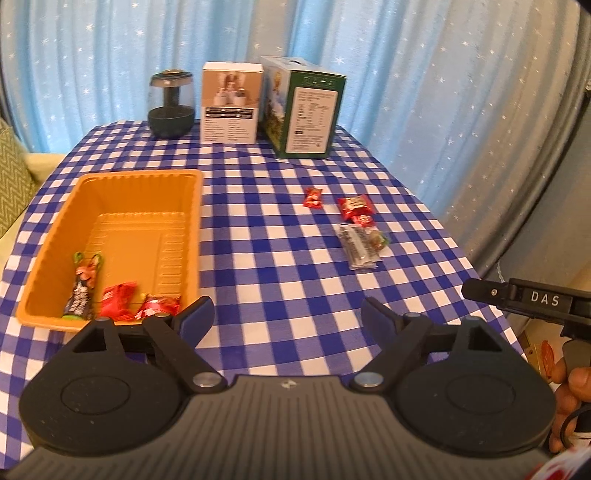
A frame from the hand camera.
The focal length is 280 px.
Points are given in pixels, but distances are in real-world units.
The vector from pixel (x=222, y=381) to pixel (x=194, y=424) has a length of 1.6 cm.
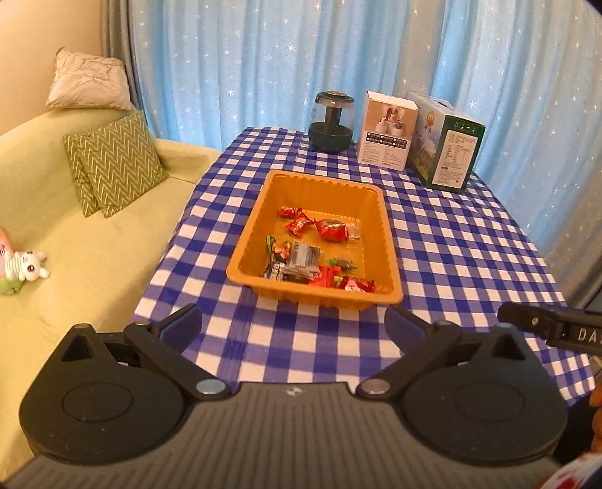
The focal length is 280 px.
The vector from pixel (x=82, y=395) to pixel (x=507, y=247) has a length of 71.1 cm.
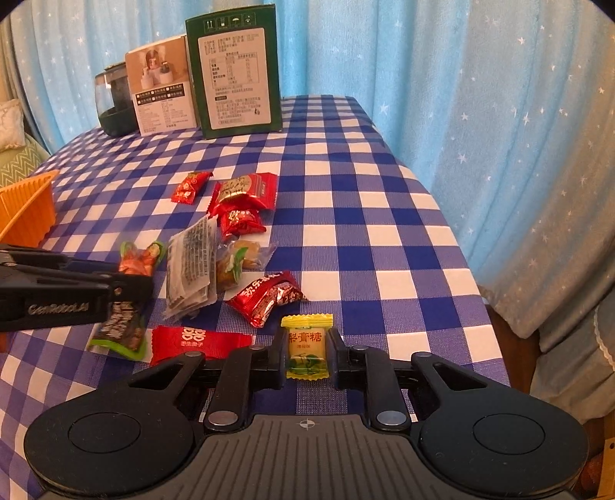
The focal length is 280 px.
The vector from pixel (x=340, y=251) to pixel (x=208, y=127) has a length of 31.0 cm.
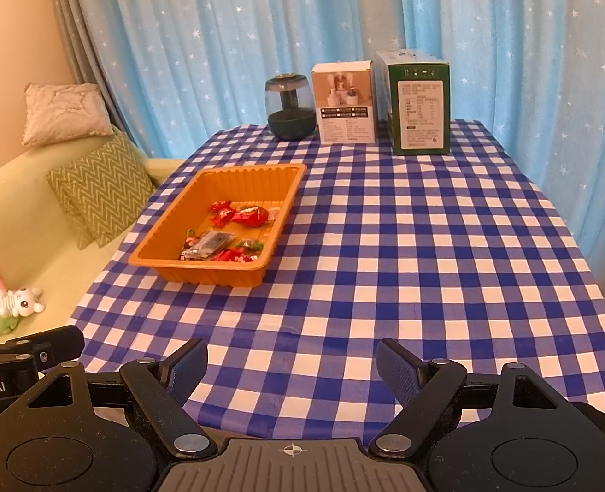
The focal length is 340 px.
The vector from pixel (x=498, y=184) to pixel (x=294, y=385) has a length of 51.6 cm.
